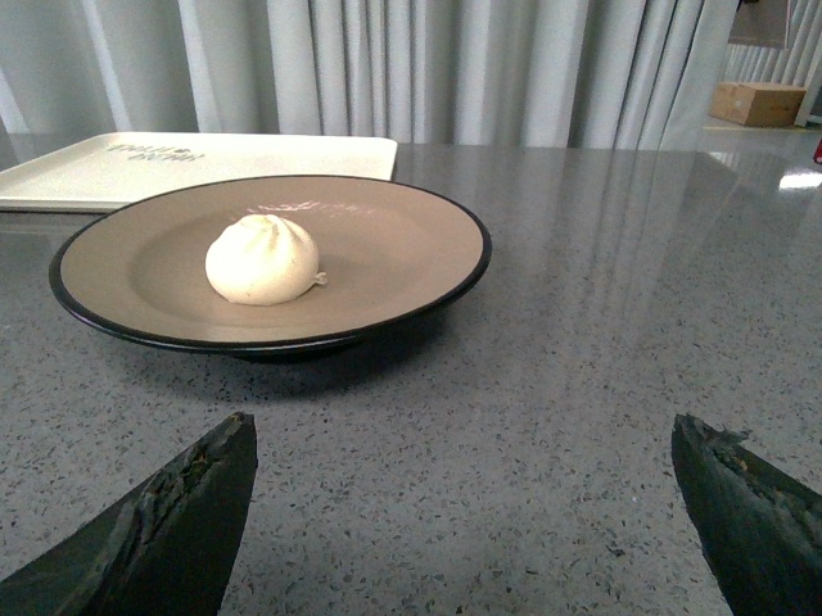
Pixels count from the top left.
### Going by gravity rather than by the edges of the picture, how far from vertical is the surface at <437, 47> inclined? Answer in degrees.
4 deg

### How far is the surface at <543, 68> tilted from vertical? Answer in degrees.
3 deg

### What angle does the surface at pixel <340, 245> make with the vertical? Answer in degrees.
77 deg

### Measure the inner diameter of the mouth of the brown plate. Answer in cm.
19.9 centimeters

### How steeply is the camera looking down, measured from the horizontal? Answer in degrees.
29 deg

